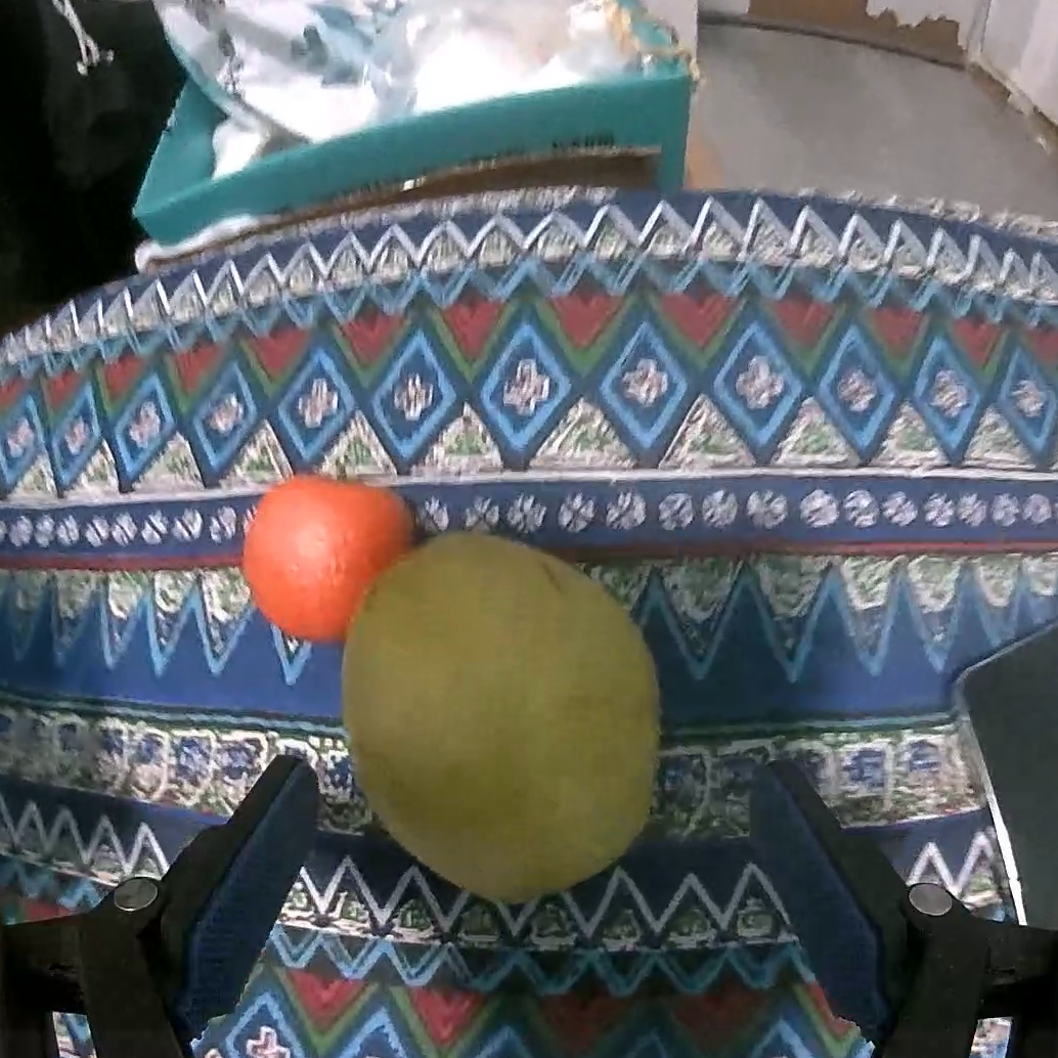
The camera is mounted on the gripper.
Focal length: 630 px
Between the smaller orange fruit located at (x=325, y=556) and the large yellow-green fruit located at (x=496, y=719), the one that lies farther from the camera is the smaller orange fruit.
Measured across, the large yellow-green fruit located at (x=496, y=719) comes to 6.2 cm.
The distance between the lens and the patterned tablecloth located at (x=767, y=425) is 18.2 cm.
